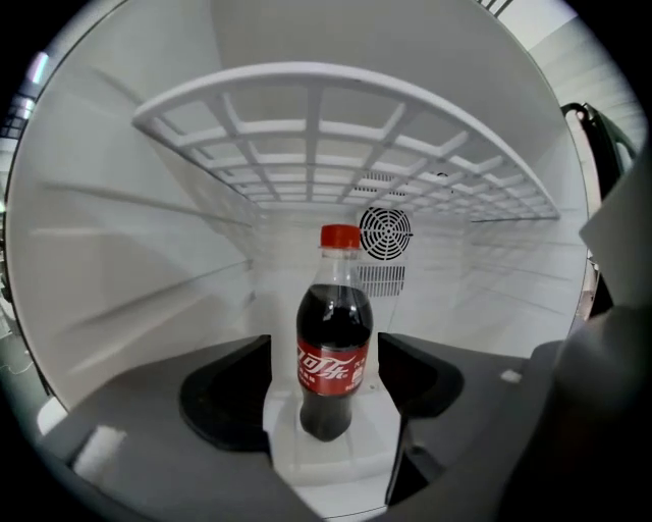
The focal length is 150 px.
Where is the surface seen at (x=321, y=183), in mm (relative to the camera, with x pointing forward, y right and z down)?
(119, -3, -64)

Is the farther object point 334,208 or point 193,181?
point 334,208

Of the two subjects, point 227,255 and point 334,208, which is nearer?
point 227,255

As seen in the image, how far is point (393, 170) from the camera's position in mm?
88

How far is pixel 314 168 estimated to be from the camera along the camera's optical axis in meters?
0.09

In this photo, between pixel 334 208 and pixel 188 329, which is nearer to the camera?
pixel 188 329

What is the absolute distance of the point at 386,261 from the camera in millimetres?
205

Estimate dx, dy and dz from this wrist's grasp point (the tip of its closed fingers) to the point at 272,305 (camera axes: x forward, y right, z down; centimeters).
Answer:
(8.9, -8.0, 0.7)

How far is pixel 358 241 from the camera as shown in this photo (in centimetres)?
10.3

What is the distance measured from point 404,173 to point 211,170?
12.9 cm

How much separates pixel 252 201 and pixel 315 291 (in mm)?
127

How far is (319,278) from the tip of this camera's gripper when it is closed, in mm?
42

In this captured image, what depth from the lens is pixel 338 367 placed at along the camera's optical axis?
0.299 ft

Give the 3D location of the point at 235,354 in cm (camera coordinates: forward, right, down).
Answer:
(5.3, -3.8, 3.9)

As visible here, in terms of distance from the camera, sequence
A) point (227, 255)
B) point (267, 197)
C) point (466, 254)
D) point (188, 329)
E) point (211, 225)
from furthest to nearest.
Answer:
point (466, 254) > point (267, 197) > point (227, 255) > point (211, 225) > point (188, 329)

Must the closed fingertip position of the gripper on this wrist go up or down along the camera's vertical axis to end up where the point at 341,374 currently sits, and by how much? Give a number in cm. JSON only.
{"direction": "down", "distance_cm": 2.6}

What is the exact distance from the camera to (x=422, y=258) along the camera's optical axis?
8.75 inches

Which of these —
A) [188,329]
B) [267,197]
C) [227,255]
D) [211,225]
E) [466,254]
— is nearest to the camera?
[188,329]

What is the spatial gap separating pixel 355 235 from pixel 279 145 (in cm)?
16.7

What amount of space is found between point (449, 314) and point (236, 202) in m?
0.38

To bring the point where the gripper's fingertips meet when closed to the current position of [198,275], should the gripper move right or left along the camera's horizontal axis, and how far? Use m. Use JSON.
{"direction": "left", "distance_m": 0.088}

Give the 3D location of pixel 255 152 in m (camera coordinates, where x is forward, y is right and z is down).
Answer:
(0.072, -0.040, -0.061)

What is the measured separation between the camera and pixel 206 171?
77mm

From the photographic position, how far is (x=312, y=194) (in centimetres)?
14.7

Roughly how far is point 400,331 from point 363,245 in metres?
0.17

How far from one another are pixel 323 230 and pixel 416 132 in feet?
0.67

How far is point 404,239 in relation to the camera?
20.1 cm
